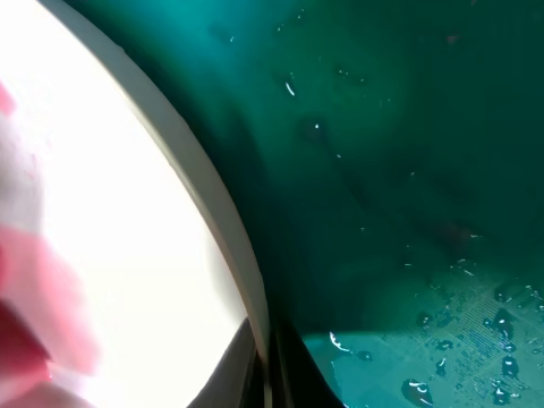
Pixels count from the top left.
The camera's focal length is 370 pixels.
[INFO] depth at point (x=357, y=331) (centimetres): 9.1
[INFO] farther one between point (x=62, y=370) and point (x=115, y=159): point (x=62, y=370)
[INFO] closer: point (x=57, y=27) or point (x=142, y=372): point (x=57, y=27)
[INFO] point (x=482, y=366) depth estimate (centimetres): 8.3
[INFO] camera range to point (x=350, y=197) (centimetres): 7.7
